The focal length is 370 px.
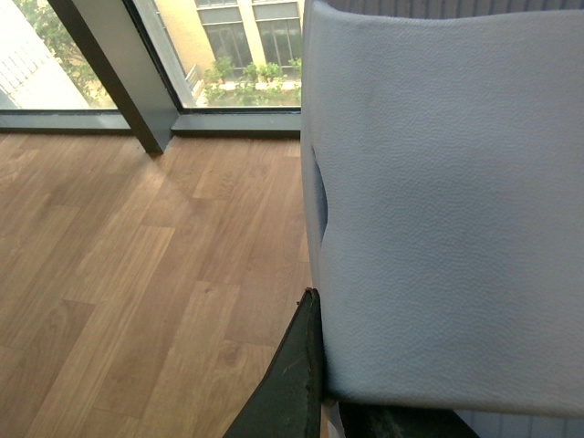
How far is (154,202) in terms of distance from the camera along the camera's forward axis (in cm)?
102.9

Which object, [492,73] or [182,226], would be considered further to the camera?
[182,226]

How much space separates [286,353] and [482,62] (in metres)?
0.065

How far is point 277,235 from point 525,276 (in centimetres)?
82.5

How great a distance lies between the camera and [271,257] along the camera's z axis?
33.24 inches

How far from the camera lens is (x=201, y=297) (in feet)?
2.654

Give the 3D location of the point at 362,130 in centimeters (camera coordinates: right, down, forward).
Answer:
(1.4, -1.8, 7.0)

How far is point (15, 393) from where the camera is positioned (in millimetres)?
746

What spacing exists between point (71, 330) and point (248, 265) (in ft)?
1.392

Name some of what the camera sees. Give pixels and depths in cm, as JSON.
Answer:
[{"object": "pale blue-white slide sandal", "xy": [437, 209], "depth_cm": 6.4}]

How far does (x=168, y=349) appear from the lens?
747mm

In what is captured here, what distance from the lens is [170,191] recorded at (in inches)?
41.15

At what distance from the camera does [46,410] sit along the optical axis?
0.714 m

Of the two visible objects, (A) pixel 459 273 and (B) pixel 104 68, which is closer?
(A) pixel 459 273

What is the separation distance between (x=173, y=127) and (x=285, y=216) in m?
0.548

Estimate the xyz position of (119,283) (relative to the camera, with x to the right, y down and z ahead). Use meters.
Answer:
(-0.415, 0.144, 0.875)

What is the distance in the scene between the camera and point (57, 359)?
2.550 feet

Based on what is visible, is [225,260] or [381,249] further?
[225,260]
